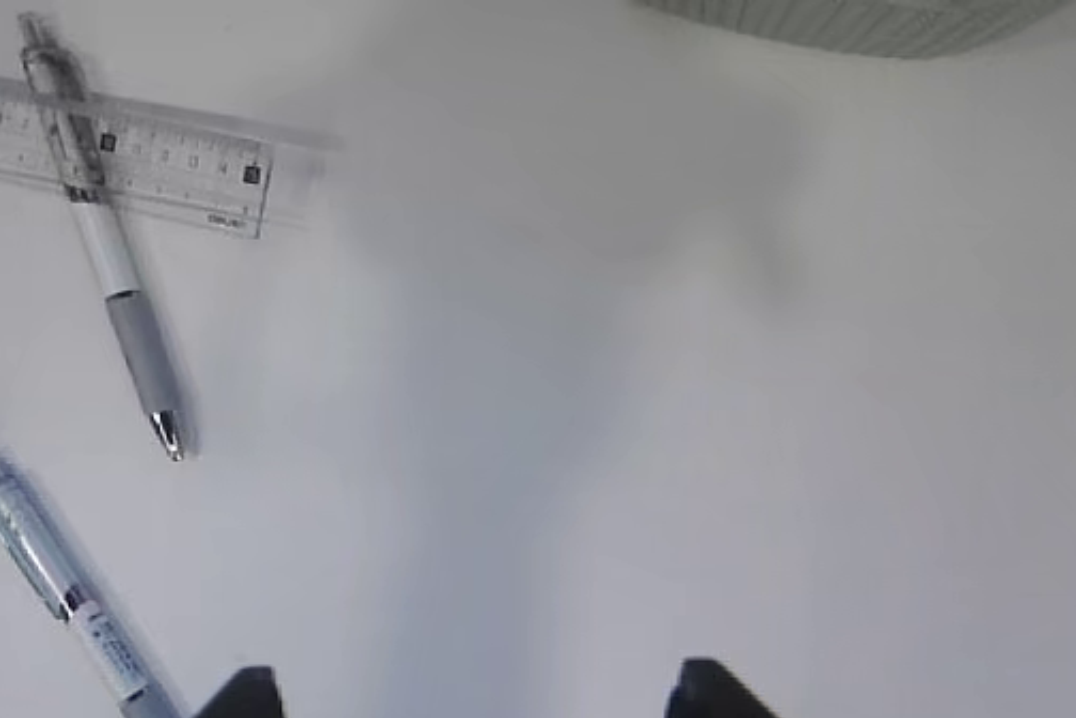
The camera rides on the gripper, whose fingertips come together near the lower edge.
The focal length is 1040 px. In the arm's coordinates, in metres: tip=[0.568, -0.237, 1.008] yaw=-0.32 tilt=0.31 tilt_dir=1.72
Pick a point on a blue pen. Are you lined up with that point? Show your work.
Blue pen: at (20, 524)
Where the gripper would land: (551, 453)
Error right in the picture ≈ -0.172 m
Error up in the picture ≈ -0.024 m
Picture right, in the arm's axes = (cos(yaw), sin(yaw)) = (cos(-0.32), sin(-0.32)) = (0.949, -0.315)
Picture up, in the arm's axes = (-sin(yaw), cos(yaw)) = (0.315, 0.949)
Move = error right · picture right + error up · picture up = -0.172 · (0.949, -0.315) + (-0.024) · (0.315, 0.949) = (-0.171, 0.031) m
Target = tip + move = (0.568, -0.237) + (-0.171, 0.031) = (0.397, -0.206) m
Distance to move = √((-0.171)² + 0.031²) = 0.174 m
Lined up (within 0.02 m)? 0.174 ≥ 0.02, so no
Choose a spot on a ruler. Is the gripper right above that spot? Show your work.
Ruler: at (178, 169)
Where the gripper would land: (551, 453)
Error right in the picture ≈ -0.116 m
Error up in the picture ≈ 0.088 m
Picture right, in the arm's axes = (cos(yaw), sin(yaw)) = (cos(-0.32), sin(-0.32)) = (0.949, -0.315)
Picture up, in the arm's axes = (-sin(yaw), cos(yaw)) = (0.315, 0.949)
Move = error right · picture right + error up · picture up = -0.116 · (0.949, -0.315) + 0.088 · (0.315, 0.949) = (-0.082, 0.120) m
Target = tip + move = (0.568, -0.237) + (-0.082, 0.120) = (0.486, -0.117) m
Distance to move = √((-0.082)² + 0.120²) = 0.145 m
Lined up (within 0.02 m)? 0.145 ≥ 0.02, so no
